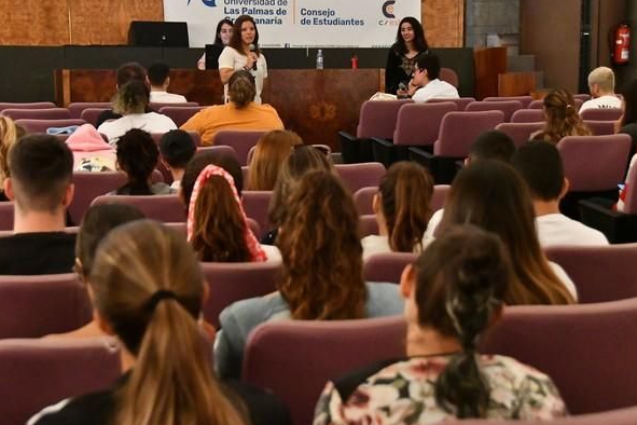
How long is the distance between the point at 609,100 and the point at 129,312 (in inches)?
267

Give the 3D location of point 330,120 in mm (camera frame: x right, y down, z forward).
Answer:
(116, -905, 9968)

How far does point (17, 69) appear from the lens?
1091cm

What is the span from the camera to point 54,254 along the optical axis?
2884mm

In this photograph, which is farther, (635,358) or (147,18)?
(147,18)

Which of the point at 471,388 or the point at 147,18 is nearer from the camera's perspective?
the point at 471,388

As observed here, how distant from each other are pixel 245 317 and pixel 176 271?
854 mm

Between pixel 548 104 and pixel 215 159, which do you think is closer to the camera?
pixel 215 159

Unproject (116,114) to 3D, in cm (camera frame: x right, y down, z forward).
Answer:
(-132, -64, 666)

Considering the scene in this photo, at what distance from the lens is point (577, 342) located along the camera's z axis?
7.05 feet

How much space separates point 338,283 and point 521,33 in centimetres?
1119

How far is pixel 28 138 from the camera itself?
3.21m

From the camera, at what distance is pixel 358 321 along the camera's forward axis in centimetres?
206

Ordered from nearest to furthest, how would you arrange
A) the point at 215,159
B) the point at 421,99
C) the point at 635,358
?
the point at 635,358
the point at 215,159
the point at 421,99

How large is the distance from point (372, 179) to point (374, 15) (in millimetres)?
8529

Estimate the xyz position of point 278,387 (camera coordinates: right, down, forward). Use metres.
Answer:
(-0.08, 0.37, 2.15)

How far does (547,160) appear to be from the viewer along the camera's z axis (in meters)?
3.38

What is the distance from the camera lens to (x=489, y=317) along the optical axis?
5.70ft

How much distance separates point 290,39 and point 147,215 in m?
9.30

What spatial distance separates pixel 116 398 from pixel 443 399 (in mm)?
539

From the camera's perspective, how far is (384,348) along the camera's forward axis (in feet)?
6.78

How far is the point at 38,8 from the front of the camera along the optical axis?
38.7ft

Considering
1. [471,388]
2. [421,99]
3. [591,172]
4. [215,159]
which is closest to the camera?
[471,388]
